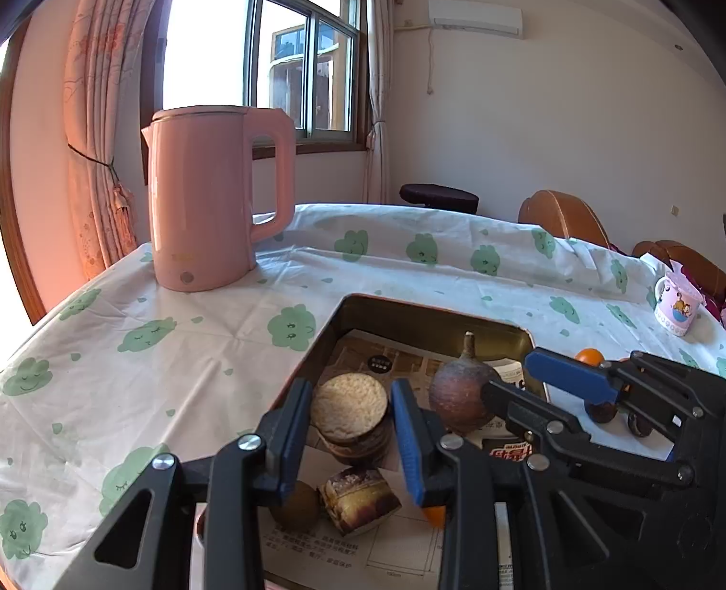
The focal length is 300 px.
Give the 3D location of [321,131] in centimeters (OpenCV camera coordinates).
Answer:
(-26.5, -108.9, 171.3)

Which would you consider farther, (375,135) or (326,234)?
(375,135)

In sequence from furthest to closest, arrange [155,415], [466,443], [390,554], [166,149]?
[166,149] → [155,415] → [390,554] → [466,443]

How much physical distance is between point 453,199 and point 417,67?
1296 millimetres

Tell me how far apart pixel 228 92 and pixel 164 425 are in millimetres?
1424

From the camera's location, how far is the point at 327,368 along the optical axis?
0.699 ft

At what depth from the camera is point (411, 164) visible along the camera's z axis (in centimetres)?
234.2

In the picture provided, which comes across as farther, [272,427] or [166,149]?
[166,149]

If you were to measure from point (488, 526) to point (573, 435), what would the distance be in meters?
0.062

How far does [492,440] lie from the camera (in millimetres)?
160

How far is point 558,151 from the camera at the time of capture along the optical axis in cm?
179.1

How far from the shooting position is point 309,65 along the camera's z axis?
1.366 m

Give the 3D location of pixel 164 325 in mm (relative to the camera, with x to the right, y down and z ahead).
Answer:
(-197, 28, 241)

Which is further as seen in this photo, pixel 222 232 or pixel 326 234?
pixel 326 234

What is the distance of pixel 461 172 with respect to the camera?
7.283 feet

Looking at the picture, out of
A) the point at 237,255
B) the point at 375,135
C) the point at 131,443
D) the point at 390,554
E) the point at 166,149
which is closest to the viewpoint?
the point at 390,554

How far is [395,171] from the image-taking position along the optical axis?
2.408 metres

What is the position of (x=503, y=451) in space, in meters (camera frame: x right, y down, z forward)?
(0.090, 0.097, 0.151)

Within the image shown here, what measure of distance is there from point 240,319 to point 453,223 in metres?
0.317

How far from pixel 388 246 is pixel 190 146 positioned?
28.0cm

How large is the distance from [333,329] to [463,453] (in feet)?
0.493

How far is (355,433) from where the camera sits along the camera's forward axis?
10.0cm

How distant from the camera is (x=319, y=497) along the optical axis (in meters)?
0.113
